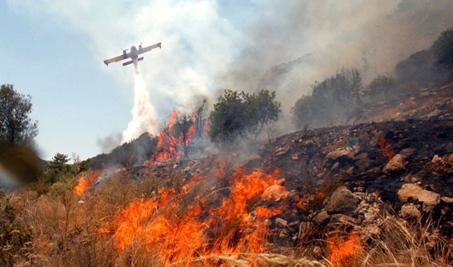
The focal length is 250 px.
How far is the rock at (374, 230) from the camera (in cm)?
549.6
